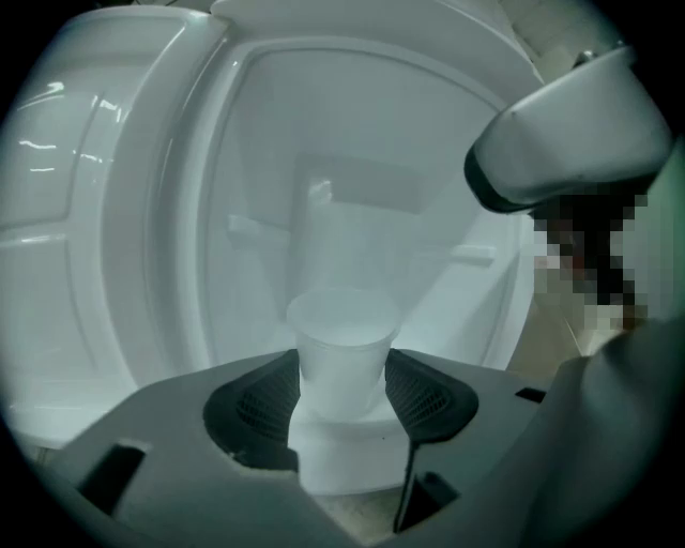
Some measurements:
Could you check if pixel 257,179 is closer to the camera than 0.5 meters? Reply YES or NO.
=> YES.
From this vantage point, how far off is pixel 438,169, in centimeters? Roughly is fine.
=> Pixel 438,169 sits about 22 centimeters away.
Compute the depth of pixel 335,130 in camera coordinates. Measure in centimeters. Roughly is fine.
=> Around 21 centimeters.
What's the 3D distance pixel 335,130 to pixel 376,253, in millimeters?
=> Roughly 210 millimeters.
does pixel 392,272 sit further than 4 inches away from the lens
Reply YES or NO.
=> YES.
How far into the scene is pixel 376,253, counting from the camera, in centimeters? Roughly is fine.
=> Maybe 25 centimeters.
